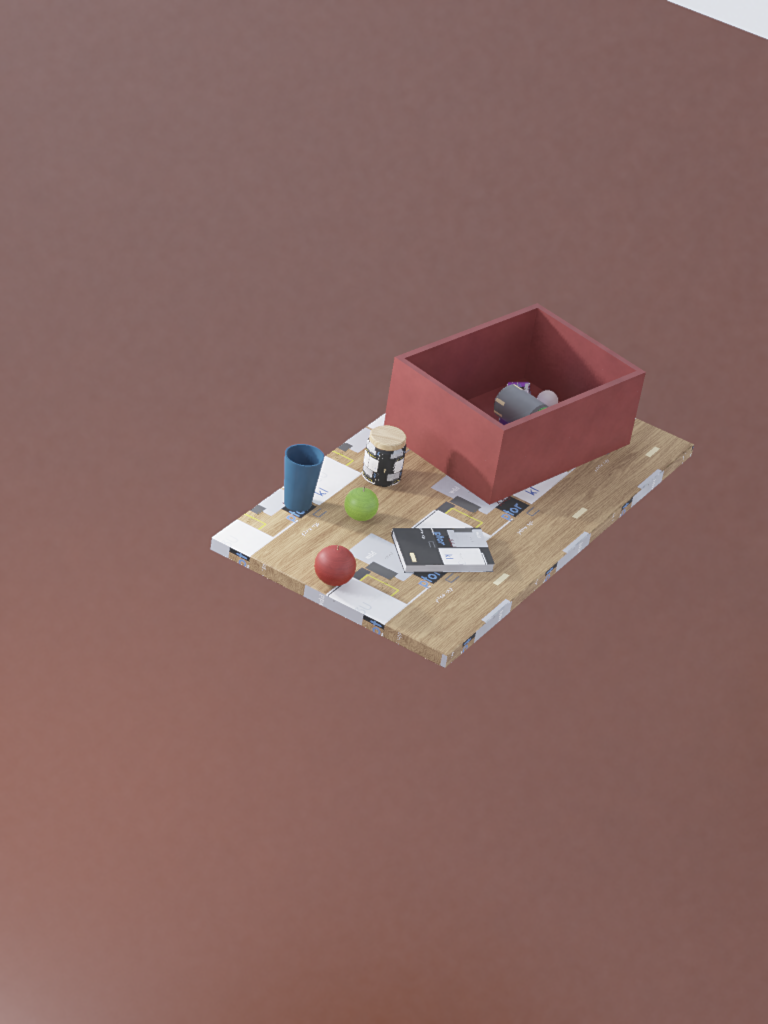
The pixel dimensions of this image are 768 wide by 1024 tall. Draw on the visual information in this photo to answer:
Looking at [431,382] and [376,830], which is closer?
[431,382]

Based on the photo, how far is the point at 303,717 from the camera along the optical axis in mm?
6252

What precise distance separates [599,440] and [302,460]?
2.084 feet

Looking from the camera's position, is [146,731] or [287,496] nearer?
[287,496]

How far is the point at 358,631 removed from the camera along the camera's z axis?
653.6 centimetres

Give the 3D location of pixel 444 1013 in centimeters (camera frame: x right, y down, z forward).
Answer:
(11.7, 97.1, 556.0)

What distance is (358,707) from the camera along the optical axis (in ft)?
20.69

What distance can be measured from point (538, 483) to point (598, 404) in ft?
0.63

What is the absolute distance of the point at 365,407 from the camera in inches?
288.38

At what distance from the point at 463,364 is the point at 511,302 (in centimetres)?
220.7

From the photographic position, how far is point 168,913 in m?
5.68

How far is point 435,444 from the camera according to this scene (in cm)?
553.1

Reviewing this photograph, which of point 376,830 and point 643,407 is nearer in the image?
point 376,830

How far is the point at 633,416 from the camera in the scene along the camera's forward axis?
5.68 m

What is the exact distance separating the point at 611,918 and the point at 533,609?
1046 millimetres

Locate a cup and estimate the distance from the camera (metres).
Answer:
[301,476], 5.307 metres

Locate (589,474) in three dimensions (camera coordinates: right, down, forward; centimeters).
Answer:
(40.1, -7.3, 560.7)

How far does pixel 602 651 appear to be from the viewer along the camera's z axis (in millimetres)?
6604
